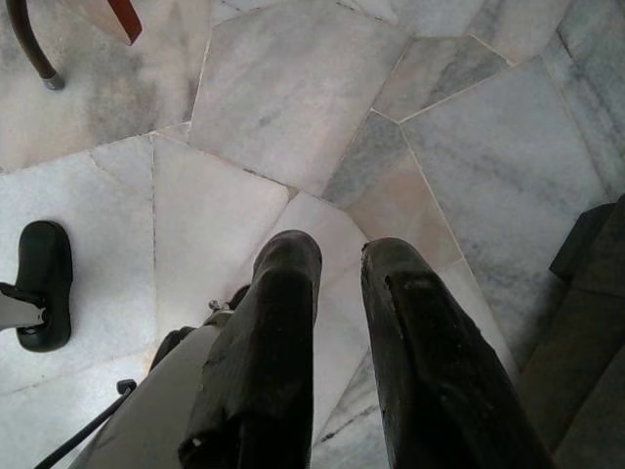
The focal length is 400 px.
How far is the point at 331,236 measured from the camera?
2.102ft

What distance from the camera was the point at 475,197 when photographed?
656mm

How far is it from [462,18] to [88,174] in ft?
2.160

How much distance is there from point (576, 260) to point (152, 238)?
67.7cm

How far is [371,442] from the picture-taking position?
0.650 m

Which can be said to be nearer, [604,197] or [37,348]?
[37,348]

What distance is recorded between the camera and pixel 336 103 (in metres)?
0.633

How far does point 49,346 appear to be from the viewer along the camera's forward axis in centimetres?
58.2

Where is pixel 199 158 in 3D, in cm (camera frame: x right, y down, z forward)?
(-17.3, -11.3, 61.4)

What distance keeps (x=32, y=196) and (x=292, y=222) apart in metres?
0.408

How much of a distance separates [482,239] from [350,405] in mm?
356

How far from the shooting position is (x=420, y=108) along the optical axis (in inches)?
25.38

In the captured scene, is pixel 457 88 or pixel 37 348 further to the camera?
pixel 457 88

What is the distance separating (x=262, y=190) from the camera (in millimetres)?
626

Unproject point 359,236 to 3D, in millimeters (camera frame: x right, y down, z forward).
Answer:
(83, 10, 644)

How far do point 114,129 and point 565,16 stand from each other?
0.779 m

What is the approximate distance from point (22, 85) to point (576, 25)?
910mm

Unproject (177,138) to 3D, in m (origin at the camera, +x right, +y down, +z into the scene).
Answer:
(-0.207, -0.144, 0.611)

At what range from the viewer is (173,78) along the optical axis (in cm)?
61.0

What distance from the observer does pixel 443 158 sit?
25.56 inches

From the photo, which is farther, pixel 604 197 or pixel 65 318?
pixel 604 197
